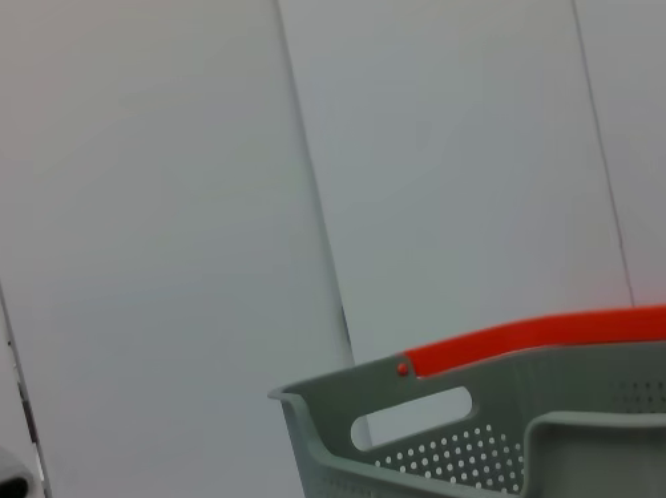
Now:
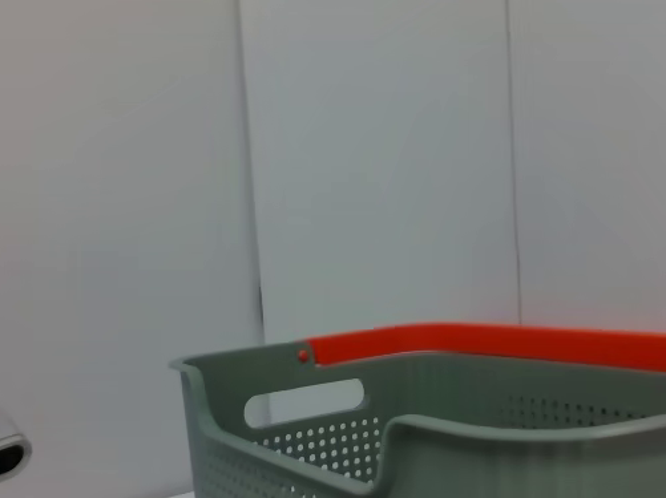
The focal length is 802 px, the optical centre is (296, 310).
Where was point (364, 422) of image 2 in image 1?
[477, 431]
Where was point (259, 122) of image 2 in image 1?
[320, 142]
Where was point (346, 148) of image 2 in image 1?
[413, 152]
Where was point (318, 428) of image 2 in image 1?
[429, 443]
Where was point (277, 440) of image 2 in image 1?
[388, 460]
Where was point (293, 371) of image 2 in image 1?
[394, 386]
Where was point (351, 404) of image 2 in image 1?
[460, 414]
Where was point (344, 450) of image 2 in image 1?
[460, 463]
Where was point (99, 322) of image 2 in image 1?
[187, 364]
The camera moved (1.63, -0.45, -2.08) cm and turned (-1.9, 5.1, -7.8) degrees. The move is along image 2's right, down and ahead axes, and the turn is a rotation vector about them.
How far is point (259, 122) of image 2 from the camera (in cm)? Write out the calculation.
Same point in image 1: (320, 142)
Lens distortion: small
Without the rotation = (320, 142) rotated by (1.9, -5.1, 7.8) degrees = (273, 114)
Parallax in x = 273 - 259 = 14 px
Pixels from centre = 273 - 296 = -23 px
Depth = (focal length · move right - pixels from centre · move ahead) / parallax = (802 · 1.63 - (-23) · (-2.08)) / 14 = (1307.26 - 47.84) / 14 = 1259.42 / 14 = 90.0 cm
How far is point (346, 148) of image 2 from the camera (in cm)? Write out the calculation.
Same point in image 1: (413, 152)
Lens distortion: small
Without the rotation = (413, 152) rotated by (1.9, -5.1, 7.8) degrees = (364, 138)
Parallax in x = 364 - 346 = 18 px
Pixels from centre = 364 - 296 = 68 px
Depth = (focal length · move right - pixels from centre · move ahead) / parallax = (802 · 1.63 - 68 · (-2.08)) / 18 = (1307.26 - (-141.44)) / 18 = 1448.7 / 18 = 80.5 cm
